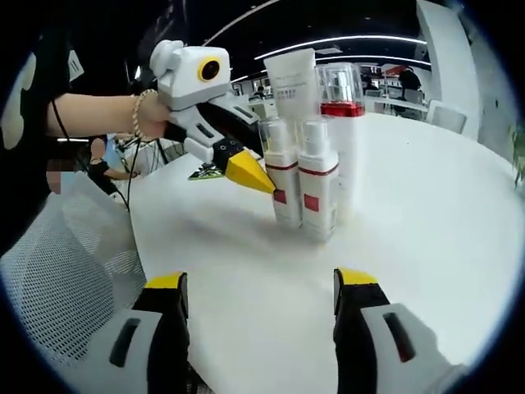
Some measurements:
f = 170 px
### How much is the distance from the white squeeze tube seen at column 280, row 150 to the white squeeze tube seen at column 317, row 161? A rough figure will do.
~0.04 meters

